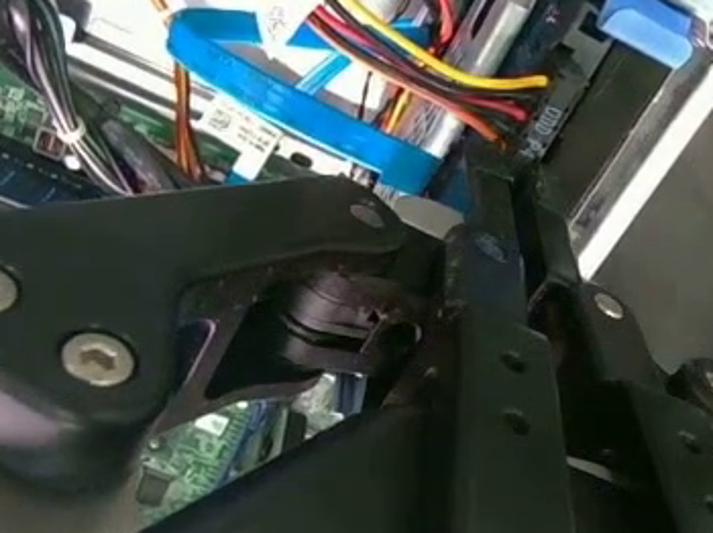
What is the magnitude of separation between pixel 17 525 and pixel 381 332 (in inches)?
2.20

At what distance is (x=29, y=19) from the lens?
21.8cm

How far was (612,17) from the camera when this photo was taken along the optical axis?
0.436ft

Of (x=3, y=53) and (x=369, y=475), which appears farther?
(x=3, y=53)

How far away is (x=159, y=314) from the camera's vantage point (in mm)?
80

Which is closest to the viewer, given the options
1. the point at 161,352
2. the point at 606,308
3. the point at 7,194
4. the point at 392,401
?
the point at 161,352

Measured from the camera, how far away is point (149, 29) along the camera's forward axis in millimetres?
297

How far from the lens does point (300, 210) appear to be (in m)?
0.11

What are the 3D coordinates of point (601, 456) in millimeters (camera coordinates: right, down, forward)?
(31, 24, 100)

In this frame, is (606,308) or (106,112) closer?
(606,308)

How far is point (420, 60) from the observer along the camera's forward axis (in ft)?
0.50

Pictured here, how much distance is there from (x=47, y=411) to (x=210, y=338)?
0.03 metres

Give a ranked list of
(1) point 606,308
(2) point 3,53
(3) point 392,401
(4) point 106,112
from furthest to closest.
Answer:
(4) point 106,112
(2) point 3,53
(1) point 606,308
(3) point 392,401

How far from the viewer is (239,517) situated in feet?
0.22

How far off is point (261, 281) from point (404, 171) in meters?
0.06

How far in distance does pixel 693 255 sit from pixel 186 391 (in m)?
0.18

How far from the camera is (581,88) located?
0.15 m

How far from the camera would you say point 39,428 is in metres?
0.07

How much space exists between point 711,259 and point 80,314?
0.19 metres

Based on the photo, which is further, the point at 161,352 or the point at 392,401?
the point at 392,401

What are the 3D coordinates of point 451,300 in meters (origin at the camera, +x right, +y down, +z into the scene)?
(0.012, 0.004, 0.100)

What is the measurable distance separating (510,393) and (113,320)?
4.0 centimetres

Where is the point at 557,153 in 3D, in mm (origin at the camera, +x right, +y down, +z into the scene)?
(40, -22, 156)
